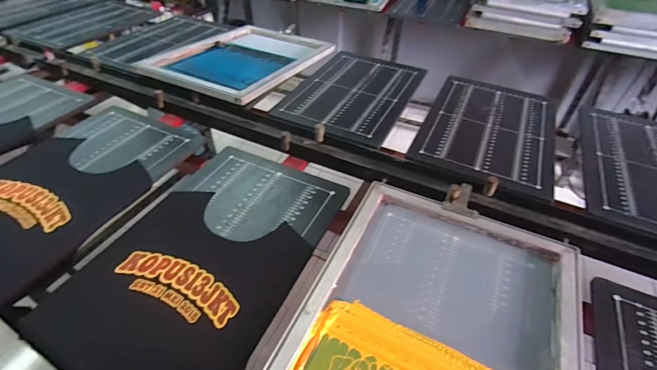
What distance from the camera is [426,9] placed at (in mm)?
1871

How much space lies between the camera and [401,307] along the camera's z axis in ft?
2.202

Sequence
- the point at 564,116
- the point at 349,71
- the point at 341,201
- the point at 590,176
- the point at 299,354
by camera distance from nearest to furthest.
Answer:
the point at 299,354
the point at 341,201
the point at 590,176
the point at 349,71
the point at 564,116

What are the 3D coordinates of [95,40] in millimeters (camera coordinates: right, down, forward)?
(-1054, -654, 1571)

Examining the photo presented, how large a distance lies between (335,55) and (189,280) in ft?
3.492

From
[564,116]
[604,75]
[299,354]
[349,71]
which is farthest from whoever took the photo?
[564,116]

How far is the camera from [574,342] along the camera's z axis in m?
0.587

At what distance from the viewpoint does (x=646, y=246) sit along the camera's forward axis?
2.366ft

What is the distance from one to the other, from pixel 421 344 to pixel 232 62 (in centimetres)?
113.7

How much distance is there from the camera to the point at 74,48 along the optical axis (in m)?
1.494

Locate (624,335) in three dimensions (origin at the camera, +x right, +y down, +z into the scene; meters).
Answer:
(0.538, 0.274, 0.627)

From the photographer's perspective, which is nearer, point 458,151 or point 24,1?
point 458,151

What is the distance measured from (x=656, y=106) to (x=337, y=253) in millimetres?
2086

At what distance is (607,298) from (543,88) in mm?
1973

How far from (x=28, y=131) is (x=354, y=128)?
0.977 meters

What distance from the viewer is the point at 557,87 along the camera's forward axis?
7.244ft

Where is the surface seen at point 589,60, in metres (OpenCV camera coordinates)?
(1.554, -0.741, 2.053)

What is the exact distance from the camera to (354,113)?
45.00 inches

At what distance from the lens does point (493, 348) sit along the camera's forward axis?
622mm

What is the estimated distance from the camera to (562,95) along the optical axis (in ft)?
7.327

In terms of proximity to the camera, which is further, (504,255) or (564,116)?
(564,116)

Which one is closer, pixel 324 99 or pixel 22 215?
pixel 22 215

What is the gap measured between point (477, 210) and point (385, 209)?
213 mm
